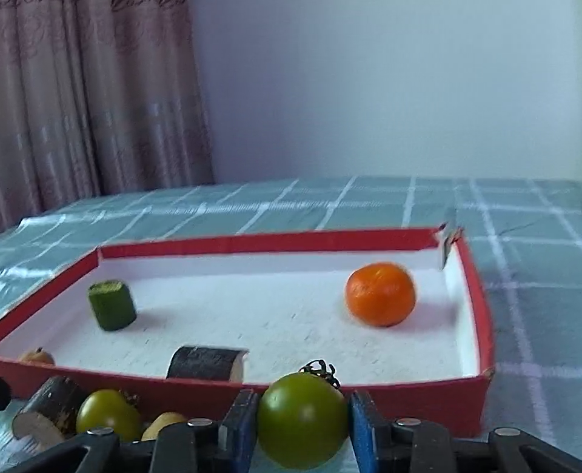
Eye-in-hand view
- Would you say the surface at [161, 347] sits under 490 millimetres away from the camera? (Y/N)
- Y
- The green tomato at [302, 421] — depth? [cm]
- 11.8 centimetres
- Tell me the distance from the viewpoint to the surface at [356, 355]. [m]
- 0.255 metres
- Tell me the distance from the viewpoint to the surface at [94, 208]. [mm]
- 752 millimetres
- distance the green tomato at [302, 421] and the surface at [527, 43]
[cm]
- 109.3 centimetres
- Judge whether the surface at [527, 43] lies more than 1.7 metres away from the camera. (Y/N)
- N
